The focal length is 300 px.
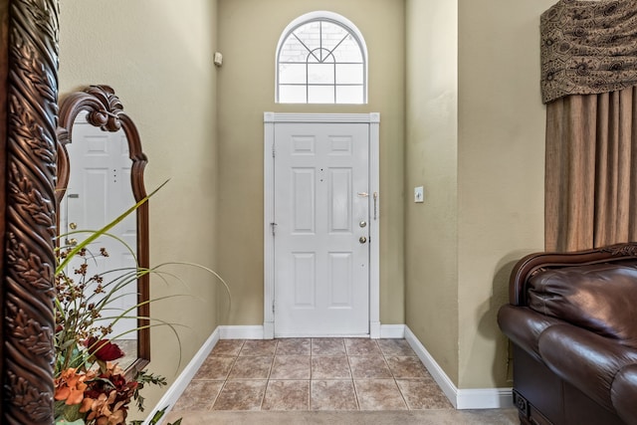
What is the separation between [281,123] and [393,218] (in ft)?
4.51

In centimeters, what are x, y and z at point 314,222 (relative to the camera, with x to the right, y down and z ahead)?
(-4, 9, 284)

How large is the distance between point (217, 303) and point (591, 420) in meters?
2.56

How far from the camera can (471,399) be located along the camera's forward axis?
1.80 metres

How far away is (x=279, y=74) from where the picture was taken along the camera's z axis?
2.94m

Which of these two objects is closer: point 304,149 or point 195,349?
point 195,349

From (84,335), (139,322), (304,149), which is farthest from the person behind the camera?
(304,149)

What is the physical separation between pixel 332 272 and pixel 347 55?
211 cm

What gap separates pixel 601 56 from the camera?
169 centimetres

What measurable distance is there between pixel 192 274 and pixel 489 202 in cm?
202

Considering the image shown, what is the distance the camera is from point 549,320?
54.5 inches

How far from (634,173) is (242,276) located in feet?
9.34

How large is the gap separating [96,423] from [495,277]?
193 cm

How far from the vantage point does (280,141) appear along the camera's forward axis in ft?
9.24

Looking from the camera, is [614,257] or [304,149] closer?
[614,257]

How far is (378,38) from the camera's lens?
285 cm

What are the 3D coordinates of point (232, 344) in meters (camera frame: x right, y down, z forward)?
(-0.76, 1.18, 2.68)

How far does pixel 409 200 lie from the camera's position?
270cm

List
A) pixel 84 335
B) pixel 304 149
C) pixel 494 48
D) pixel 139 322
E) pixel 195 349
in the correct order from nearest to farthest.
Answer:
pixel 84 335, pixel 139 322, pixel 494 48, pixel 195 349, pixel 304 149

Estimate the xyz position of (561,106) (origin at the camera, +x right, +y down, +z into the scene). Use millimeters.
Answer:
(1409, -611, 1750)

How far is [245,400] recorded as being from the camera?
6.22ft

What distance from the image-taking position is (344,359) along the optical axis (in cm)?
239
